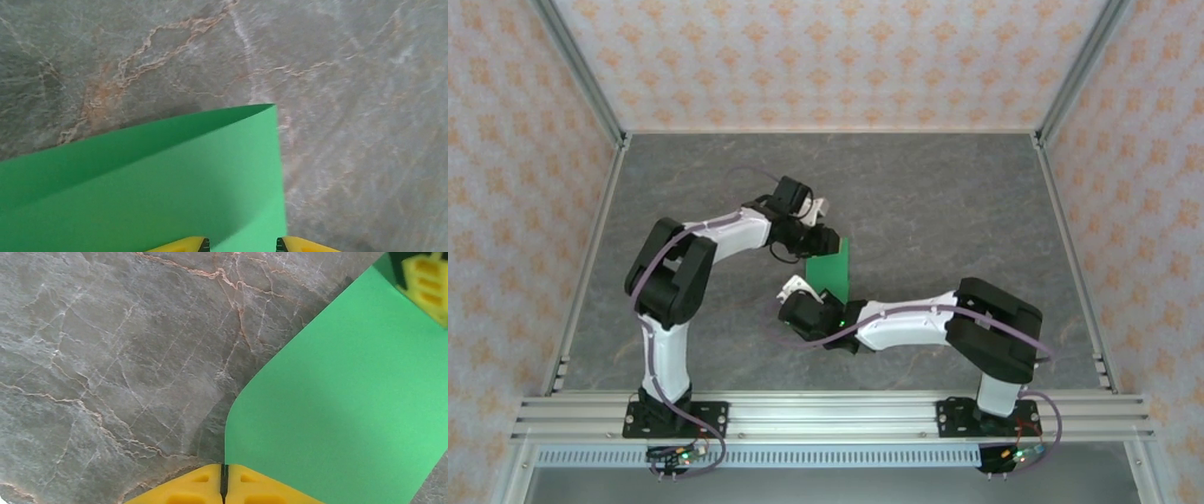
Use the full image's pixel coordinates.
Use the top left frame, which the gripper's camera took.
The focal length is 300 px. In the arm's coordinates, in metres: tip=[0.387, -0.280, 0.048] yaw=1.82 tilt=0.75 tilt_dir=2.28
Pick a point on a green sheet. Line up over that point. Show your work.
Green sheet: at (151, 183)
Going straight down, the gripper lands at: (188, 216)
Gap right in the image ≈ -0.027 m
Gap up in the image ≈ 0.025 m
Image right, in the arm's axes = (cos(yaw), sin(yaw)) = (cos(1.82), sin(1.82)) = (-0.247, 0.969)
Image up, in the arm's axes = (-sin(yaw), cos(yaw)) = (-0.969, -0.247)
Move = gap right × image right + gap up × image up = -0.027 × (-0.247, 0.969) + 0.025 × (-0.969, -0.247) = (-0.018, -0.032) m
Target = tip + move = (0.387, -0.280) + (-0.018, -0.032) = (0.369, -0.312) m
Distance to move = √((-0.018)² + (-0.032)²) = 0.037 m
Already lined up (within 0.02 m)? 0.037 ≥ 0.02, so no
